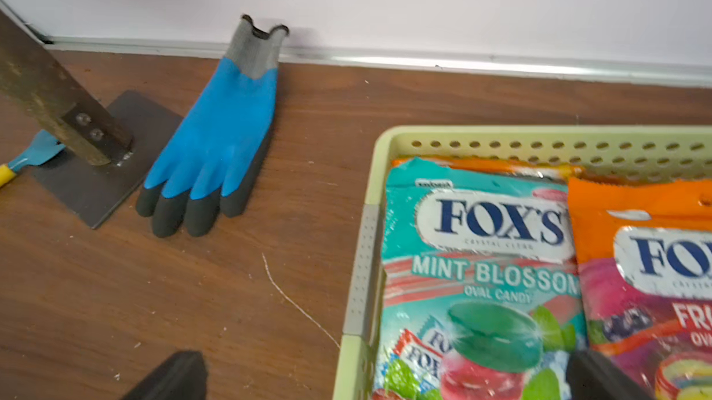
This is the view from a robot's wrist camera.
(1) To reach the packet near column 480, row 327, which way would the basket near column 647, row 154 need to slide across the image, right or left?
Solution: Left.
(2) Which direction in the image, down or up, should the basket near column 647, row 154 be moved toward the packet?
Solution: Down.
